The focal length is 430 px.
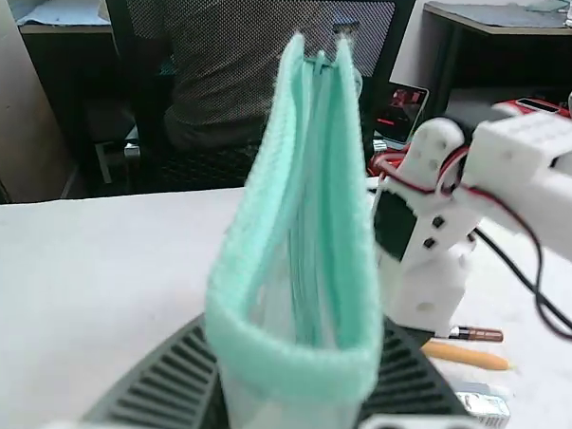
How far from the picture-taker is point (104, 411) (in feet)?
0.357

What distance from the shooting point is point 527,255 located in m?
0.415

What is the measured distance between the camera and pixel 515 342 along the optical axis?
1.063 feet

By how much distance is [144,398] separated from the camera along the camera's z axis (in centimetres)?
11.5

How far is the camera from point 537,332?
333 mm

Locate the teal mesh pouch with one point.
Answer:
[301, 204]

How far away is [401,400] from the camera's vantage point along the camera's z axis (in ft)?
0.382

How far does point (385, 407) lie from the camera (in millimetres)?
115
